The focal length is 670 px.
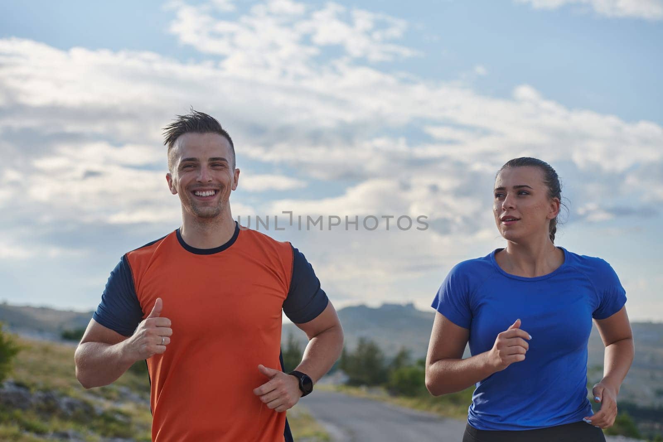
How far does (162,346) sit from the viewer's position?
349 centimetres

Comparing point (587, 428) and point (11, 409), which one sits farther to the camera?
point (11, 409)

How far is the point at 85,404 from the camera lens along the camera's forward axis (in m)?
21.7

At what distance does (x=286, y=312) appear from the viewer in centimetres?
420

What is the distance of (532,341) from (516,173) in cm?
106

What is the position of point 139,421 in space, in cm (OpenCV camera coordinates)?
(-654, 683, 2278)

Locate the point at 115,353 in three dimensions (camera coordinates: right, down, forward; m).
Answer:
(-1.19, 0.73, 3.70)

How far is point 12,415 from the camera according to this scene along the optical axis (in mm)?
17922

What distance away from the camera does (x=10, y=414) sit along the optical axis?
17969 millimetres

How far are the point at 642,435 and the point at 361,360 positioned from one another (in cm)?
3889

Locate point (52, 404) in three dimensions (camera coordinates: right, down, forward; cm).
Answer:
(-836, 551, 2012)

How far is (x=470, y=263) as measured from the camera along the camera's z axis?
4.33 meters

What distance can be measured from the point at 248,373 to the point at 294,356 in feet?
202

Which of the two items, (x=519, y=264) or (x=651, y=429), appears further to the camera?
(x=651, y=429)

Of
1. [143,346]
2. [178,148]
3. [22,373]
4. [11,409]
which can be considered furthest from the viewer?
[22,373]

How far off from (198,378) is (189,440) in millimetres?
341

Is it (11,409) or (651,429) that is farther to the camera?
(651,429)

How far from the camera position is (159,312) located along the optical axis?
3.74m

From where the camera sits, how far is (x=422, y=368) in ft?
209

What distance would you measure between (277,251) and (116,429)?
62.3ft

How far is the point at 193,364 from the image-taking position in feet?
12.5

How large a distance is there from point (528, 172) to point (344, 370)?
72.3m

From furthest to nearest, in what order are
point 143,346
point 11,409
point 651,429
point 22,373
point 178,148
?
1. point 651,429
2. point 22,373
3. point 11,409
4. point 178,148
5. point 143,346
